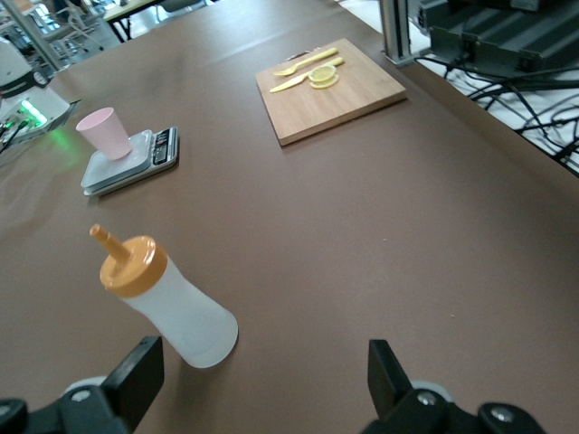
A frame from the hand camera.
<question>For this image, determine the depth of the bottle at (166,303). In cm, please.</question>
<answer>In this image, the depth of the bottle at (166,303) is roughly 31.2 centimeters.</answer>
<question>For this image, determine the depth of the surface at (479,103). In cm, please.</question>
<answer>In this image, the depth of the surface at (479,103) is roughly 55.2 centimeters.</answer>
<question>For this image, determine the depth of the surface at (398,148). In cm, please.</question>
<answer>In this image, the depth of the surface at (398,148) is roughly 52.8 centimeters.</answer>
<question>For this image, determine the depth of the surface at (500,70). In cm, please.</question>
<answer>In this image, the depth of the surface at (500,70) is roughly 53.9 centimeters.</answer>
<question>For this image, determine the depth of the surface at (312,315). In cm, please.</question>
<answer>In this image, the depth of the surface at (312,315) is roughly 38.1 centimeters.</answer>
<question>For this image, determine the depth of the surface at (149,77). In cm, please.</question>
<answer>In this image, the depth of the surface at (149,77) is roughly 116.6 centimeters.</answer>
